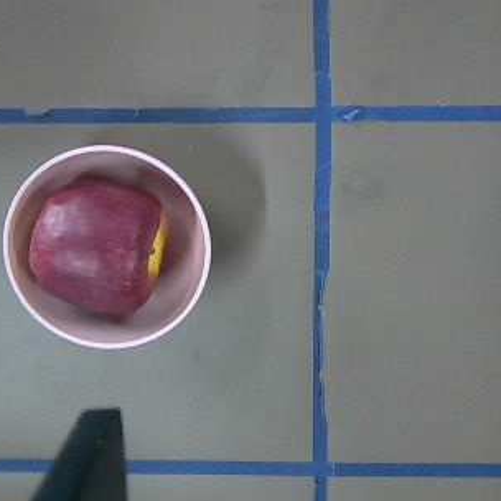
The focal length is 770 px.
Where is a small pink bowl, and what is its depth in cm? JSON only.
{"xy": [187, 256], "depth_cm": 47.9}
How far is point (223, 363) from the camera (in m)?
0.503
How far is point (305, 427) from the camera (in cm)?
50.6
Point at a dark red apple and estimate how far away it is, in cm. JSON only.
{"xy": [96, 251], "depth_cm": 43.0}
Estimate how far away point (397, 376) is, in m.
0.499
